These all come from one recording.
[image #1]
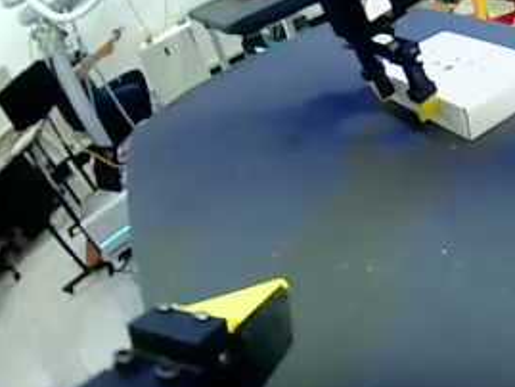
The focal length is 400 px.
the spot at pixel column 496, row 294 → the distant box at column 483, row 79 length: 264mm.
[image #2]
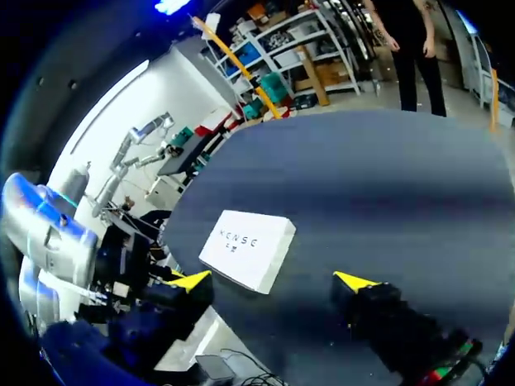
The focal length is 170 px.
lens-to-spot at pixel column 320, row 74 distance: 1997mm.
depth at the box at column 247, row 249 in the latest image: 328mm.
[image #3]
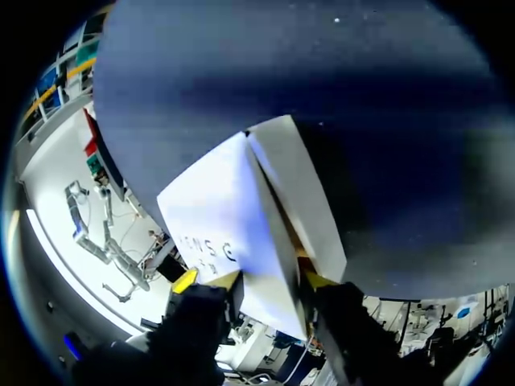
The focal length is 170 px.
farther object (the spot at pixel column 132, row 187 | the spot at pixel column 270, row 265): The spot at pixel column 132, row 187.
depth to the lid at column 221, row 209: 94mm.
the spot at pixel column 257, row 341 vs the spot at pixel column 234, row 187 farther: The spot at pixel column 257, row 341.
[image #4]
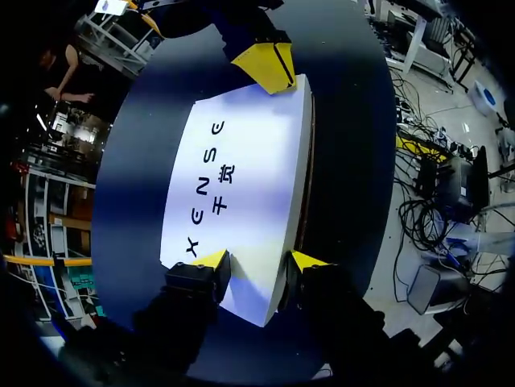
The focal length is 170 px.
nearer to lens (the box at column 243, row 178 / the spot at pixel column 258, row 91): The box at column 243, row 178.
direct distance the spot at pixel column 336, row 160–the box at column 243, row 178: 101mm.
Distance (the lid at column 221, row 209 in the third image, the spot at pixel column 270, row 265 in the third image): 42mm.
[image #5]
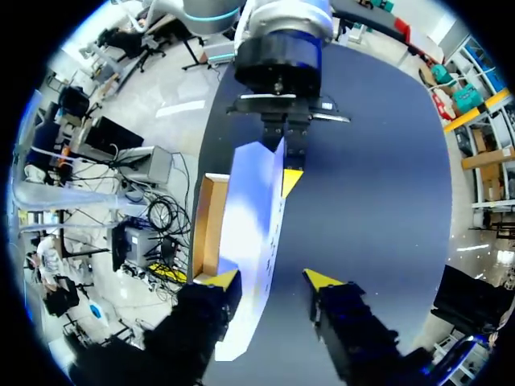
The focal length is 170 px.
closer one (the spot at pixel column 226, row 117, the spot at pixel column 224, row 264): The spot at pixel column 224, row 264.
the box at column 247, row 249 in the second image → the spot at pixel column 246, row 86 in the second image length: 3481mm.
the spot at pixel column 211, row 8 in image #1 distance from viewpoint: 1982mm.
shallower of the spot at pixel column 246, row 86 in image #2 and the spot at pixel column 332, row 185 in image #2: The spot at pixel column 332, row 185 in image #2.
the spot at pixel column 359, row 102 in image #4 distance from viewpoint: 155mm.
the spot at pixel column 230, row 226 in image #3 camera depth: 95mm.
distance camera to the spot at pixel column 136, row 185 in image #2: 2465mm.
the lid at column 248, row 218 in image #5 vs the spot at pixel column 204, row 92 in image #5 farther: The spot at pixel column 204, row 92 in image #5.
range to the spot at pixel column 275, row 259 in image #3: 83mm.
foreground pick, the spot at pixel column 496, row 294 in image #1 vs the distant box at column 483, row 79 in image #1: The spot at pixel column 496, row 294 in image #1.
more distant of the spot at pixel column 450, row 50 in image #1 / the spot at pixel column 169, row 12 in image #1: The spot at pixel column 169, row 12 in image #1.
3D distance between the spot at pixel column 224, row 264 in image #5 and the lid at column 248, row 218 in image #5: 44mm.
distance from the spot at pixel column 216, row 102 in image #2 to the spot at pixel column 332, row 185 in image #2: 3666mm.
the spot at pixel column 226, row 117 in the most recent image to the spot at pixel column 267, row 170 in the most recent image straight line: 272mm.
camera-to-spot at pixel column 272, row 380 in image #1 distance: 297mm.
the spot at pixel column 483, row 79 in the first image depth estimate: 388mm.
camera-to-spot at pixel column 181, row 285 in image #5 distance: 1072mm.
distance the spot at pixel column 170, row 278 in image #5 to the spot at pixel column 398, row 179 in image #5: 1459mm.
